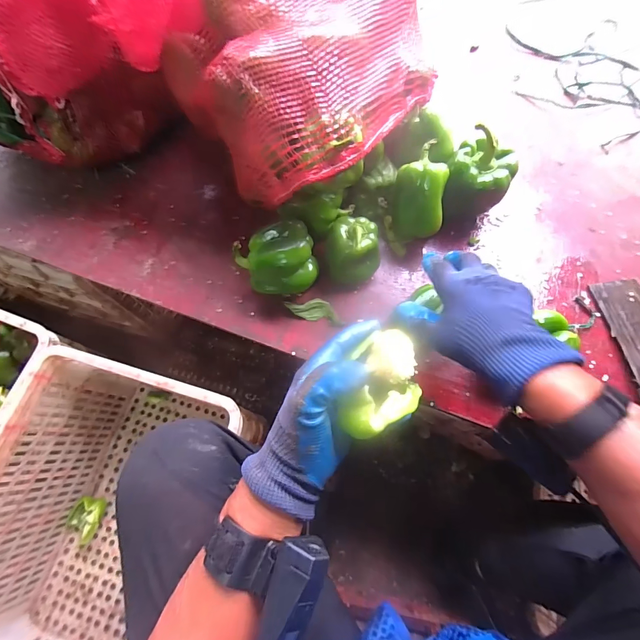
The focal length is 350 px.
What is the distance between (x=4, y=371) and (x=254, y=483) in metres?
0.664

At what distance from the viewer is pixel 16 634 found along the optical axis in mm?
624

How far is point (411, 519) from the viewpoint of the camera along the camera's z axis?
690mm

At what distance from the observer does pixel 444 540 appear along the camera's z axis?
669 mm

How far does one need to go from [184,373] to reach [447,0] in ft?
3.282

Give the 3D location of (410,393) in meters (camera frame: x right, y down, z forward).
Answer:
(0.083, 0.068, 0.321)

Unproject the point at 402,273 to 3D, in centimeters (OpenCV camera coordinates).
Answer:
(11.8, -6.7, 50.2)

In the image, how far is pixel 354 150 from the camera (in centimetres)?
36.5

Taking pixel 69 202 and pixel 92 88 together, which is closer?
pixel 92 88

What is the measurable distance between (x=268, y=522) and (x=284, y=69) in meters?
0.410

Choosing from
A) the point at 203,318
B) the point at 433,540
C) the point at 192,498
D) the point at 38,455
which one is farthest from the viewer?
the point at 433,540

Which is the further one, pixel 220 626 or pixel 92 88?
pixel 92 88

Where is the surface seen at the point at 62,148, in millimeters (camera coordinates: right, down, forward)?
(-373, -248, 504)

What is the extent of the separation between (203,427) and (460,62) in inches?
30.32

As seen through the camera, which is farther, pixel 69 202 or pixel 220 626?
pixel 69 202

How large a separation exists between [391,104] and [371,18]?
88 millimetres

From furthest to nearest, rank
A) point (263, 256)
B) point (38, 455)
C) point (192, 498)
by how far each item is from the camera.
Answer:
point (38, 455)
point (263, 256)
point (192, 498)

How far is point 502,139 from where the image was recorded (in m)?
0.585

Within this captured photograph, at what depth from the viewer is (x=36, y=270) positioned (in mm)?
591

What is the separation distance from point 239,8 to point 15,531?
846mm

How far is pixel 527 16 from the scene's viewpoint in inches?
27.27

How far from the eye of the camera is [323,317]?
0.488 metres

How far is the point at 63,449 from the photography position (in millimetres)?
655
